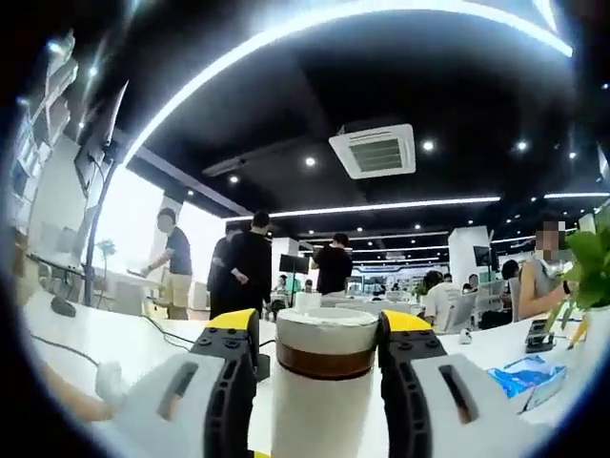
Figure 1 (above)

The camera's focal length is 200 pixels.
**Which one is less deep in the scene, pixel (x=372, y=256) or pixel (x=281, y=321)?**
pixel (x=281, y=321)

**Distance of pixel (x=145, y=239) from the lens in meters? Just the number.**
3.07

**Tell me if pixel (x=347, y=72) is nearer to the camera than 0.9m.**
No.

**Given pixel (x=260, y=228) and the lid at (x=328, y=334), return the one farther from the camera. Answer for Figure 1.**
pixel (x=260, y=228)

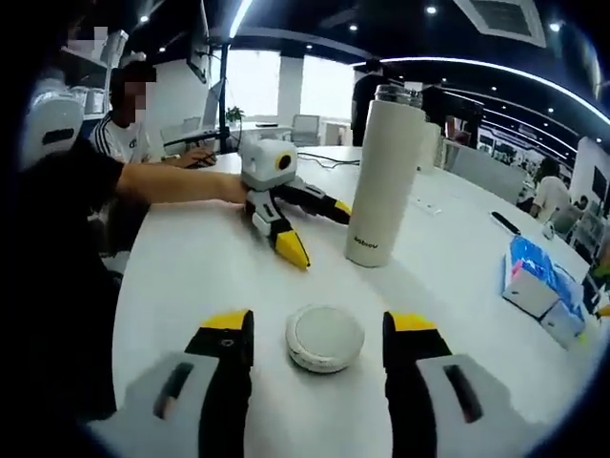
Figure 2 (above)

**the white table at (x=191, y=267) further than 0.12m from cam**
Yes.

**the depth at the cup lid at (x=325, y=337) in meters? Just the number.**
0.13

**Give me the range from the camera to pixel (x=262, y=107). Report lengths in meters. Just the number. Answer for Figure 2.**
3.87

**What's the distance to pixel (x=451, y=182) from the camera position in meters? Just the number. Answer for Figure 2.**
0.67

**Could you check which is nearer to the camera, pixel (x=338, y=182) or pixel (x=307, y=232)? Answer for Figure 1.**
pixel (x=338, y=182)

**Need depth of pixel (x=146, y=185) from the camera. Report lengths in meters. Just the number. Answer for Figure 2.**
0.29

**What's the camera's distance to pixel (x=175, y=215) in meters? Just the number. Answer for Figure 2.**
0.32

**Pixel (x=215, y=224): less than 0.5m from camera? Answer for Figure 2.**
Yes.

